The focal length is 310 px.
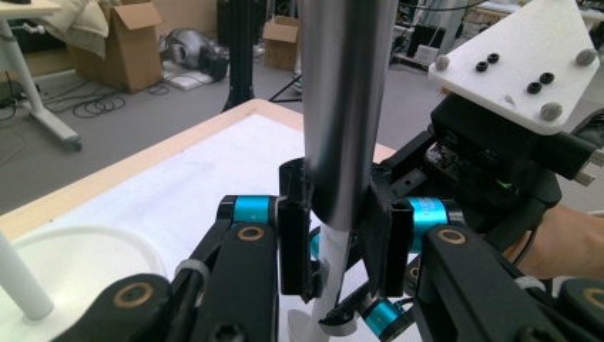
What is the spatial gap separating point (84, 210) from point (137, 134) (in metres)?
1.409

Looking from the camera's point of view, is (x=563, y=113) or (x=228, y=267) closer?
(x=228, y=267)

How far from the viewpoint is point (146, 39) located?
6.330 feet

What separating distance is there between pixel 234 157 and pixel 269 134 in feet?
0.327

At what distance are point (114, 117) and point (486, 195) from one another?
2.001m

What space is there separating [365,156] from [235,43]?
4.493 feet

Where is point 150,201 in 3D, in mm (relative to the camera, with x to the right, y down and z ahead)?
(-204, 43, 416)

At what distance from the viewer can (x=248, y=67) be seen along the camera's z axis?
1.373 metres

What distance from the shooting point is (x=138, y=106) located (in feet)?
6.190

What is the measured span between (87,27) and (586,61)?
209.5cm

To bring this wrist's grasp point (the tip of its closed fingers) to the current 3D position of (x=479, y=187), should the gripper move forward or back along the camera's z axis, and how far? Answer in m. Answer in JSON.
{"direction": "forward", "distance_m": 0.035}

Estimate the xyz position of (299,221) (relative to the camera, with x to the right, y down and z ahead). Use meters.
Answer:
(0.000, 0.013, 0.077)

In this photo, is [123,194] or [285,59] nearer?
[123,194]

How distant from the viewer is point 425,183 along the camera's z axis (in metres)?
0.164

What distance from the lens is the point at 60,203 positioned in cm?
40.7

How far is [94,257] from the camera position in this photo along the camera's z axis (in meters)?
0.325

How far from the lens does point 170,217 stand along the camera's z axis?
397mm

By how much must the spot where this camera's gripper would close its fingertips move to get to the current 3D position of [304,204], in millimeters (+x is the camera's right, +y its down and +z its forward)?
(-10, 2, -35)

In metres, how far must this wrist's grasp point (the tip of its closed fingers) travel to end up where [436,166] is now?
0.077

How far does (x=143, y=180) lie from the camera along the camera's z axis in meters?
0.448

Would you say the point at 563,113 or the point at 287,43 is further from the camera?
the point at 287,43

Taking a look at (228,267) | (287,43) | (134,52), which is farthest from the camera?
(287,43)

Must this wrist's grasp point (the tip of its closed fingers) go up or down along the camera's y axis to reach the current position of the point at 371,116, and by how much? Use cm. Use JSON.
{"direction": "up", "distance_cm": 1.9}

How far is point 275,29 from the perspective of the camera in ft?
8.196

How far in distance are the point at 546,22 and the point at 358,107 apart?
4.46 inches

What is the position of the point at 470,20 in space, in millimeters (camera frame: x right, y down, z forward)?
(1942, -1701, 3496)

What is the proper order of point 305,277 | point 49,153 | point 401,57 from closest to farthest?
point 305,277, point 49,153, point 401,57
